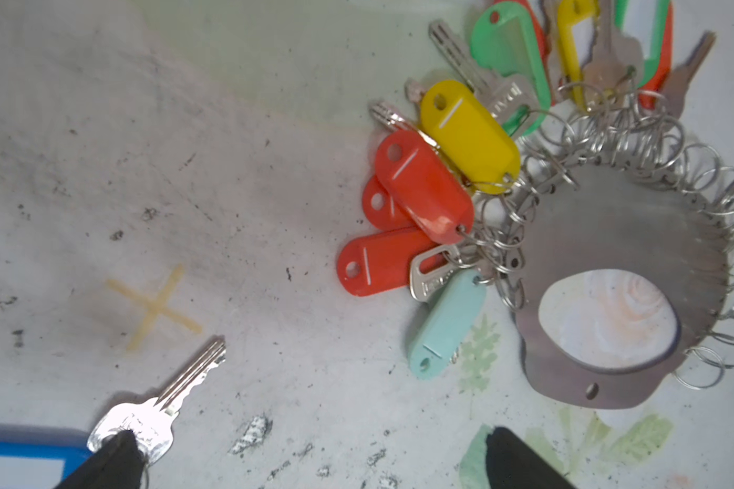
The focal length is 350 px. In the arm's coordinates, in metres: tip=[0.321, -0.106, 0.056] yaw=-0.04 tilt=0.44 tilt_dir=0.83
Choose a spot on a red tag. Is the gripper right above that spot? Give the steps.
Red tag: pixel (413, 175)
Going straight down, the gripper lands at: (278, 375)
Offset right in the image ≈ 0.051 m
Offset up in the image ≈ 0.071 m
Image right, in the arm's axes = (cos(yaw), sin(yaw)) = (cos(-0.04), sin(-0.04)) = (0.999, -0.040)
Image up, in the arm's axes = (-sin(yaw), cos(yaw)) = (0.040, 0.999)
Move = offset right · image right + offset up · image up = 0.051 · (0.999, -0.040) + 0.071 · (0.040, 0.999) = (0.054, 0.069) m
New position = tip + move = (0.321, -0.106) + (0.054, 0.069) = (0.375, -0.037) m
Length of the move = √(0.054² + 0.069²) = 0.088 m
Lined up (within 0.02 m)? 0.088 ≥ 0.02, so no
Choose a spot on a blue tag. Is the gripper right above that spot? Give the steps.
Blue tag: pixel (438, 339)
Going straight down, the gripper lands at: (278, 375)
Offset right in the image ≈ 0.067 m
Offset up in the image ≈ 0.008 m
Image right, in the arm's axes = (cos(yaw), sin(yaw)) = (cos(-0.04), sin(-0.04)) = (0.999, -0.040)
Image up, in the arm's axes = (-sin(yaw), cos(yaw)) = (0.040, 0.999)
Move = offset right · image right + offset up · image up = 0.067 · (0.999, -0.040) + 0.008 · (0.040, 0.999) = (0.067, 0.005) m
New position = tip + move = (0.321, -0.106) + (0.067, 0.005) = (0.388, -0.101) m
Length of the move = √(0.067² + 0.005²) = 0.067 m
Lined up (within 0.02 m)? 0.067 ≥ 0.02, so no
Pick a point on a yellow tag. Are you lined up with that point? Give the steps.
Yellow tag: pixel (473, 139)
Going straight down, the gripper lands at: (278, 375)
Offset right in the image ≈ 0.077 m
Offset up in the image ≈ 0.084 m
Image right, in the arm's axes = (cos(yaw), sin(yaw)) = (cos(-0.04), sin(-0.04)) = (0.999, -0.040)
Image up, in the arm's axes = (-sin(yaw), cos(yaw)) = (0.040, 0.999)
Move = offset right · image right + offset up · image up = 0.077 · (0.999, -0.040) + 0.084 · (0.040, 0.999) = (0.080, 0.081) m
New position = tip + move = (0.321, -0.106) + (0.080, 0.081) = (0.401, -0.025) m
Length of the move = √(0.080² + 0.081²) = 0.114 m
Lined up (within 0.02 m)? 0.114 ≥ 0.02, so no
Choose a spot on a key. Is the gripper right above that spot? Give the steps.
Key: pixel (147, 417)
Going straight down, the gripper lands at: (278, 375)
Offset right in the image ≈ -0.047 m
Offset up in the image ≈ -0.008 m
Image right, in the arm's axes = (cos(yaw), sin(yaw)) = (cos(-0.04), sin(-0.04)) = (0.999, -0.040)
Image up, in the arm's axes = (-sin(yaw), cos(yaw)) = (0.040, 0.999)
Move = offset right · image right + offset up · image up = -0.047 · (0.999, -0.040) + (-0.008) · (0.040, 0.999) = (-0.047, -0.006) m
New position = tip + move = (0.321, -0.106) + (-0.047, -0.006) = (0.274, -0.112) m
Length of the move = √((-0.047)² + (-0.006)²) = 0.047 m
Lined up (within 0.02 m)? 0.047 ≥ 0.02, so no
